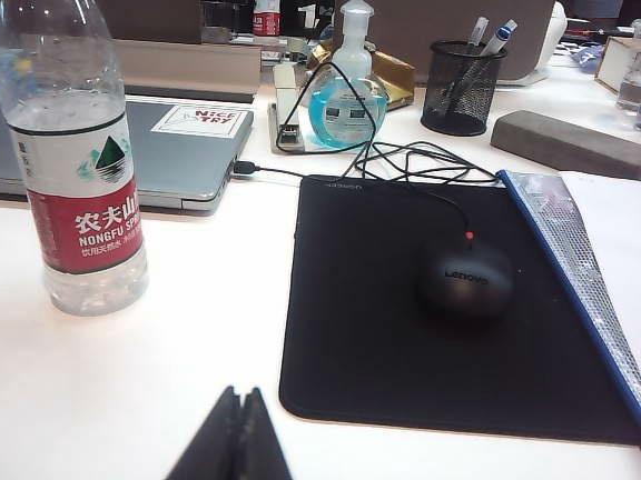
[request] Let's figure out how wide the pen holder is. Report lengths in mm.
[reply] 79 mm
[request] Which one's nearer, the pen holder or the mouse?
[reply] The mouse
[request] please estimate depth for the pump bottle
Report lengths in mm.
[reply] 556 mm
